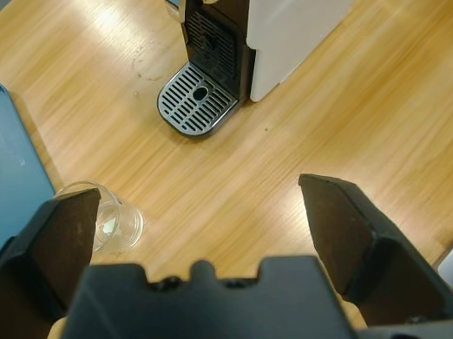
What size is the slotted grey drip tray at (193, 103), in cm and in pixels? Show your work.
Real span ≈ 7.4 cm
Opposite edges: (174, 127), (213, 80)
Span in pixels = √((213 − 174)² + (127 − 80)²) = 61 px
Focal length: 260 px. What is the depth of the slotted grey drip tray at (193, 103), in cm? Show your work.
Depth = focal length × real span / span in pixels = 260 × 7.4 / 61 = 31.5 cm
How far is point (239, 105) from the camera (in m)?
0.316
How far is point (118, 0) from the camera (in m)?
0.377
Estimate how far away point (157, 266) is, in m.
0.310
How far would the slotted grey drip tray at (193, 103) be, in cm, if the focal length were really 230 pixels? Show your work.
Depth = focal length × real span / span in pixels = 230 × 7.4 / 61 = 27.9 cm
